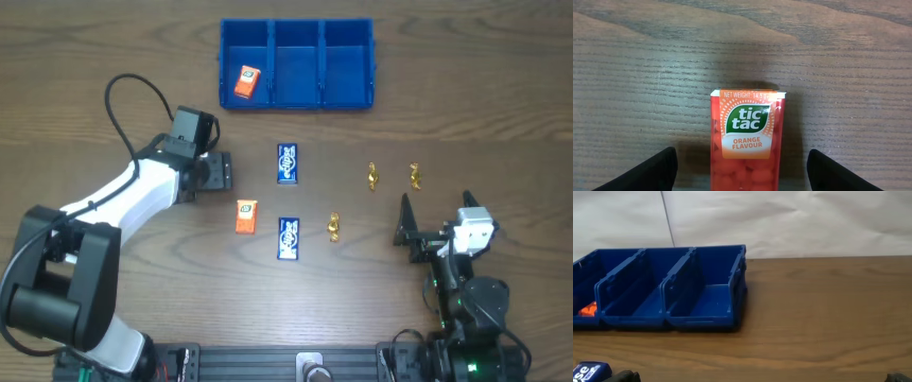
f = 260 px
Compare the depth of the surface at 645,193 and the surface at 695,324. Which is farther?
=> the surface at 645,193
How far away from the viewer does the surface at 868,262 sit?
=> 553 millimeters
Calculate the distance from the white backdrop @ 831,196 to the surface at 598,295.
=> 451 millimeters
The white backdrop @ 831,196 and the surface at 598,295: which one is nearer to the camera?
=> the surface at 598,295
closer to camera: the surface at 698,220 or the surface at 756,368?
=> the surface at 756,368
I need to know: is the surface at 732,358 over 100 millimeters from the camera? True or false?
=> true
